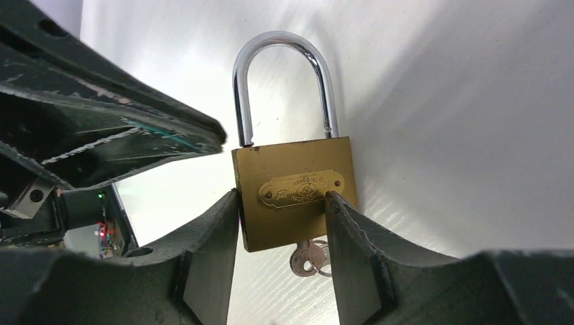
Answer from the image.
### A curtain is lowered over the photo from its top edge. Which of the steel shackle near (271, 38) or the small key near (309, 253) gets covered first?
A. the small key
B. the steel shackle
B

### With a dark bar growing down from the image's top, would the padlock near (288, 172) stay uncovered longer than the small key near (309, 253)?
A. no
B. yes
A

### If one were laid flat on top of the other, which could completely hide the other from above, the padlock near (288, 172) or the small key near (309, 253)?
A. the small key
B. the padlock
B

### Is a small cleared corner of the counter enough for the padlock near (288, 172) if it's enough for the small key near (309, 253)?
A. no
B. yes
A

